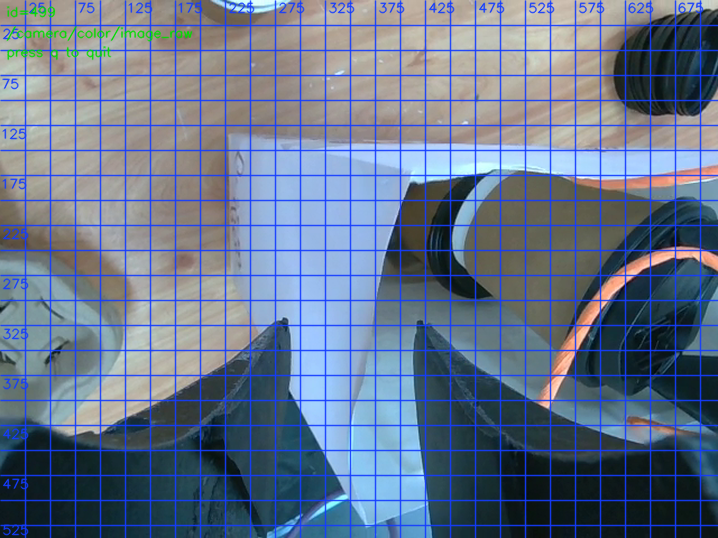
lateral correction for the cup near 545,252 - Right
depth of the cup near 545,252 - 0.203 metres
